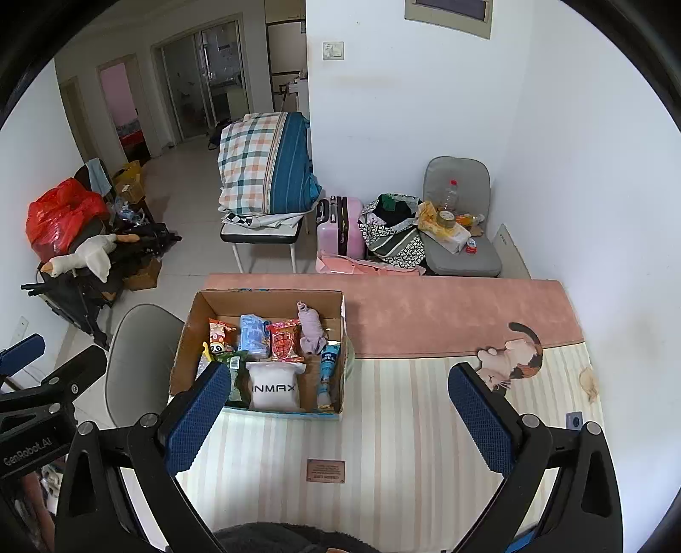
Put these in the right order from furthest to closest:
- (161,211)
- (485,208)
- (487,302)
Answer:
(161,211)
(485,208)
(487,302)

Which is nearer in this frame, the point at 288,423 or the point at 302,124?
the point at 288,423

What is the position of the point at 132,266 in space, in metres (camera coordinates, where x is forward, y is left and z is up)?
(1.496, 1.505, 0.157)

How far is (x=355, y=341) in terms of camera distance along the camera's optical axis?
0.594 m

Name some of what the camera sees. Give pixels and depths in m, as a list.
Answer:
- white pouch (273, 388): 0.464 m
- box (187, 340): 0.486 m

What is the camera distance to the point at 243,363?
0.512 metres

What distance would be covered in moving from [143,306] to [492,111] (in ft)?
5.143

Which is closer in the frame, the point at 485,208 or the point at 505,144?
the point at 505,144

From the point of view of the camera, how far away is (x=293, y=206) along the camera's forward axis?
1229 millimetres

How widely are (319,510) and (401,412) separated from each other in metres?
0.271

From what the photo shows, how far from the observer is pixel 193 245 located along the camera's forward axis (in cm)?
183.3

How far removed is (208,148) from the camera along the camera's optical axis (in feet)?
10.023

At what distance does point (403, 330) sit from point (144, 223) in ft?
6.962

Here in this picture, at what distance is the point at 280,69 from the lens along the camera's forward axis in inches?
106.26

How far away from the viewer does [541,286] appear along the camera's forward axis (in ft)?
2.280

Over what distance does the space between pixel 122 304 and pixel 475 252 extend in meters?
2.358

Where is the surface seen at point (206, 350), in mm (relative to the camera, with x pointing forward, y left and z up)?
(511, 286, -137)

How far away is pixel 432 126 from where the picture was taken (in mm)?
1014
